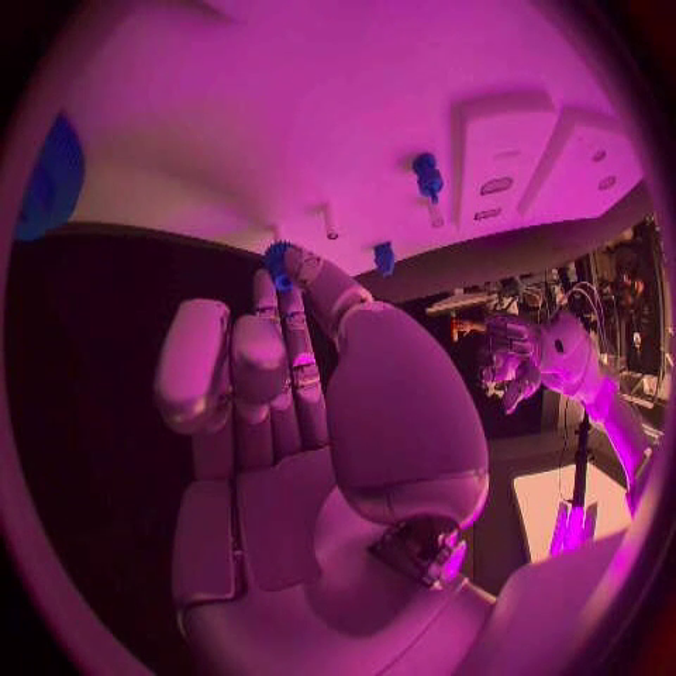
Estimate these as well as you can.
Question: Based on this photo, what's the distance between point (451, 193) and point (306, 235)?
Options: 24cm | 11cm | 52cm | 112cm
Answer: 11cm

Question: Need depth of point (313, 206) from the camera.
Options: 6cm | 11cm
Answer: 11cm

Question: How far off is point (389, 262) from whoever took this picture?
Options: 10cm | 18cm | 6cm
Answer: 18cm

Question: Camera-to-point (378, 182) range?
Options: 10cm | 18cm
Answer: 10cm

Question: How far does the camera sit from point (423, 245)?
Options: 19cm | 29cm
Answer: 19cm

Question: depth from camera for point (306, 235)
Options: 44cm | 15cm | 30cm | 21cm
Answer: 15cm

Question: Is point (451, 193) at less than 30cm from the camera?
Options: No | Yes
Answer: Yes

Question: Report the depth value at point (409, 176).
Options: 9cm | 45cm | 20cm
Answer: 9cm

